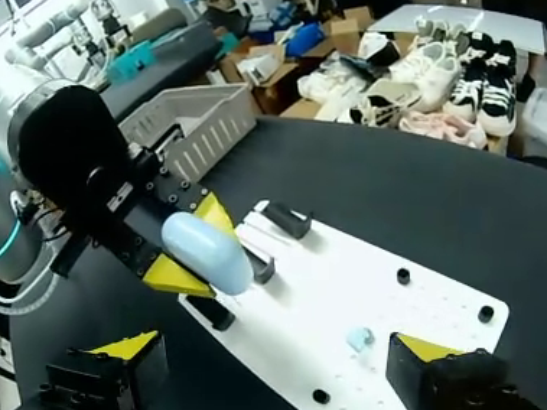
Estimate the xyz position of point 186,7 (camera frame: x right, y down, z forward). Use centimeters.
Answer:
(-142.3, -327.9, 412.9)

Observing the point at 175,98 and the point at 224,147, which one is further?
the point at 175,98

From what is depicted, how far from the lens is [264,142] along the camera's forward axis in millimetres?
491

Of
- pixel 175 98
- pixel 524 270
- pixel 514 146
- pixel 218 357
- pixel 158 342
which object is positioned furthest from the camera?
pixel 514 146

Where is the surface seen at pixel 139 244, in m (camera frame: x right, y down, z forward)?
(-0.080, 0.023, 0.167)

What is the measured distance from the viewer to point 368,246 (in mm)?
278

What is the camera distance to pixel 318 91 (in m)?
0.979

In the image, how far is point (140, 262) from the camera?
159mm

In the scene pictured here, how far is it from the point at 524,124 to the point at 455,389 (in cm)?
138.0

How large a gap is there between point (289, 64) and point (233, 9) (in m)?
2.618

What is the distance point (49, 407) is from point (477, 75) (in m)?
0.983

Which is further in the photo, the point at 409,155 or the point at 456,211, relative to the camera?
the point at 409,155

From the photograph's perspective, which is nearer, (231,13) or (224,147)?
(224,147)

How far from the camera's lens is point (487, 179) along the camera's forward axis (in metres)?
0.280

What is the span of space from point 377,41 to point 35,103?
3.233 ft

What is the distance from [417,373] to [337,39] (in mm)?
1762

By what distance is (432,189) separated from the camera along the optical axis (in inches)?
11.94

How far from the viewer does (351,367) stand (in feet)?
0.686

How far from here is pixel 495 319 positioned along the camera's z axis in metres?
0.182

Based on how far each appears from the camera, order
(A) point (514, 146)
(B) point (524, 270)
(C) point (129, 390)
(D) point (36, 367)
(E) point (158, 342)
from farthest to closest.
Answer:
1. (A) point (514, 146)
2. (D) point (36, 367)
3. (B) point (524, 270)
4. (E) point (158, 342)
5. (C) point (129, 390)

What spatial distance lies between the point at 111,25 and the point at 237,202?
1.326 m

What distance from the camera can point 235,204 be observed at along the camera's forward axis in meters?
0.411

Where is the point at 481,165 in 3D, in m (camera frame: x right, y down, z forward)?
(0.243, -0.051, 0.297)
